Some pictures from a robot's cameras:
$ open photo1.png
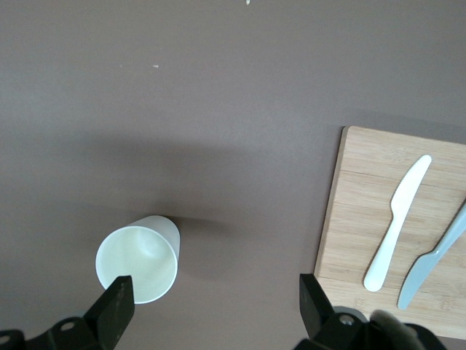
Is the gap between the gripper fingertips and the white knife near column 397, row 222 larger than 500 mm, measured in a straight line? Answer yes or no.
No
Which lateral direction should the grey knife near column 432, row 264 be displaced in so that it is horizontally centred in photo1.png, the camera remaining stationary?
Left
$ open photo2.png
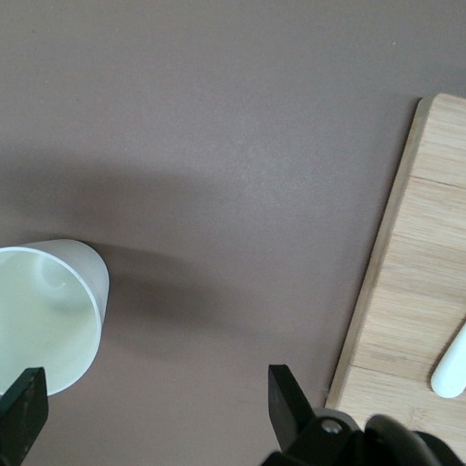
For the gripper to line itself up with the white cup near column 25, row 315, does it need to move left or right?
Left
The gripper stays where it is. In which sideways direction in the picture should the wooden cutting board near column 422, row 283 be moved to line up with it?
Left
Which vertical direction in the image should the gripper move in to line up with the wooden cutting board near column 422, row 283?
Up
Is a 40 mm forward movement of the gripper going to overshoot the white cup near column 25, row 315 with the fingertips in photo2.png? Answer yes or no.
No
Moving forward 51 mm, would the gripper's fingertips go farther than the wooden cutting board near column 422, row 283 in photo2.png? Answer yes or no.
No
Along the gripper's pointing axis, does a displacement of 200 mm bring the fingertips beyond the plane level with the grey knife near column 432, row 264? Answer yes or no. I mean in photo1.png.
Yes
